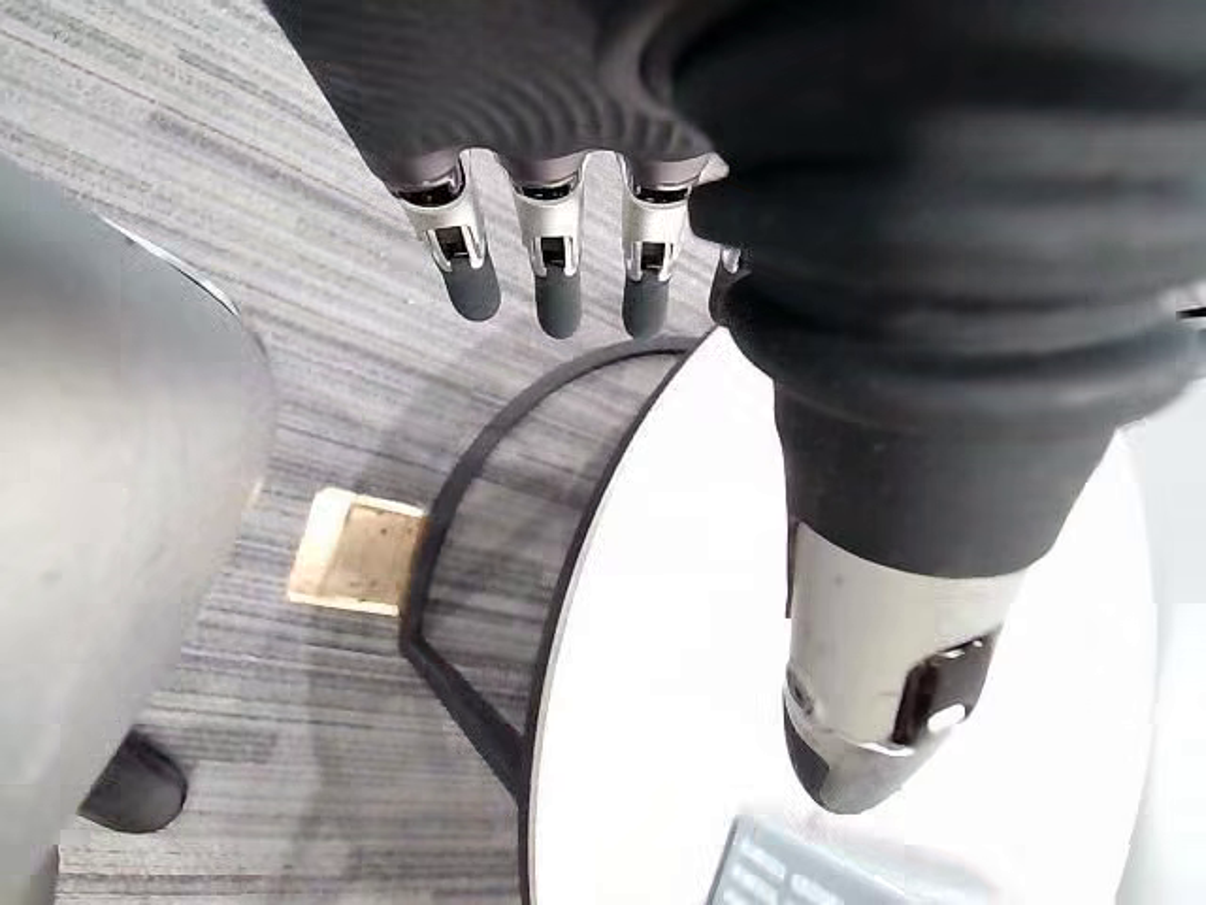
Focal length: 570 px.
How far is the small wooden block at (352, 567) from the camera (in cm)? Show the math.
Actual size ≈ 12.0 cm
Edges: (341, 607), (372, 498)
Size in pixels = sqrt((372 - 341)^2 + (607 - 498)^2) = 113 px
Distance = focal length * actual size / size in pixels = 570 * 12.0 / 113 = 60.5 cm
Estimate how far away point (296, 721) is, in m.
0.606
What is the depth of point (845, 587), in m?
0.077
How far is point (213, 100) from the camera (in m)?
0.586
